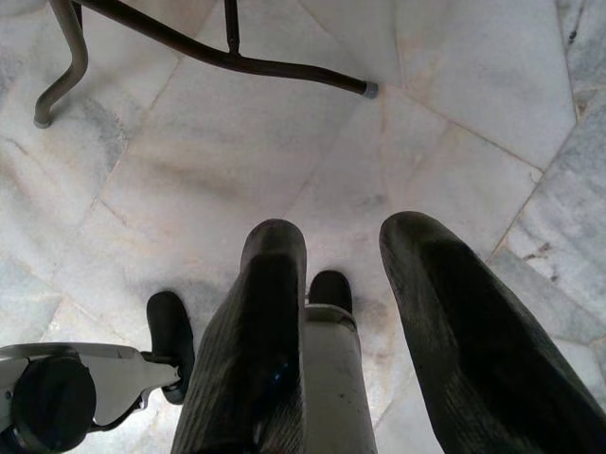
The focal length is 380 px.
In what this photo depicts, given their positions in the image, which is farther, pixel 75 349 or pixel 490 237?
pixel 490 237

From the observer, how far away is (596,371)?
602 millimetres

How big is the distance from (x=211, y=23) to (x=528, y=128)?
1.904 feet

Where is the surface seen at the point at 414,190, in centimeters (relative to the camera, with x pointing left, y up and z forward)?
(-18.6, 5.7, 63.4)

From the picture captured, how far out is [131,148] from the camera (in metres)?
0.694

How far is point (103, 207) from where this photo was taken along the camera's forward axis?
698 millimetres

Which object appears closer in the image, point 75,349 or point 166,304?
point 75,349

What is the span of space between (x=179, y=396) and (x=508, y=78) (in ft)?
2.488

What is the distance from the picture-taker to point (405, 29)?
64.5 cm

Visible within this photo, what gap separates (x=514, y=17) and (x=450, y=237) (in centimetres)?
69.6

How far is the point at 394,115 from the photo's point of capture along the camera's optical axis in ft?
2.105

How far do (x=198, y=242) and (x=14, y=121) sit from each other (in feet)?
1.464

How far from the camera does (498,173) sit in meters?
0.625

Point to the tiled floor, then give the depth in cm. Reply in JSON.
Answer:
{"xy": [454, 85], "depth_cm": 63.6}

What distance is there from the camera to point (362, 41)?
2.140ft

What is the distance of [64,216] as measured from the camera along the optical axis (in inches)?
27.94

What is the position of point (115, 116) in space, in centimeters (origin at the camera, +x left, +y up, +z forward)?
(34.5, 20.0, 70.1)

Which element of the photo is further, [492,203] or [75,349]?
[492,203]
